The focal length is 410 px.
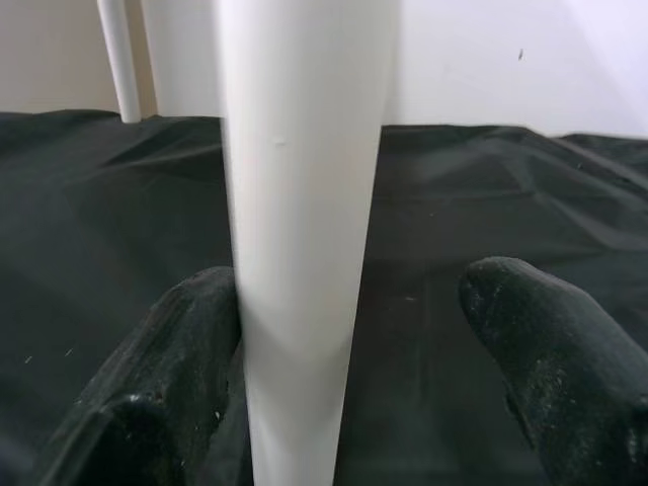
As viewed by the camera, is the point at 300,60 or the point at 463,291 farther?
the point at 463,291

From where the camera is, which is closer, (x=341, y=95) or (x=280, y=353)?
(x=341, y=95)

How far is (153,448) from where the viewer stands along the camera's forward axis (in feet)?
0.19

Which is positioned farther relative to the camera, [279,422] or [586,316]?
[279,422]

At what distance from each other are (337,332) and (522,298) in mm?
38

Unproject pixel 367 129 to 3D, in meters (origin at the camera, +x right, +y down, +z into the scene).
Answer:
(0.007, -0.019, 0.070)

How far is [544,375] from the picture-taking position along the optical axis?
6.8 cm

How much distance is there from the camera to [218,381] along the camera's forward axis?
3.01 inches

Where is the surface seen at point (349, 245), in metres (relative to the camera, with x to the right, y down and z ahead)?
(0.005, 0.001, 0.081)

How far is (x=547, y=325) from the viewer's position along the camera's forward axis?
0.07 meters

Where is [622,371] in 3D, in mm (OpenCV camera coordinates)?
(42, 19, 58)

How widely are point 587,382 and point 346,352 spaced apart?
0.164 ft

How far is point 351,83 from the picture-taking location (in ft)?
0.21

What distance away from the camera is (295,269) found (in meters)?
0.08

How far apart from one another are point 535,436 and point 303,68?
0.226 feet

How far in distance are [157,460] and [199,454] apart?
0.035ft

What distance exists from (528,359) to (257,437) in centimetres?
7.0

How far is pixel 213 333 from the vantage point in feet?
0.25

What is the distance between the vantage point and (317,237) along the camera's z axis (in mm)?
76

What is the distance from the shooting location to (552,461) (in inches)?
2.44
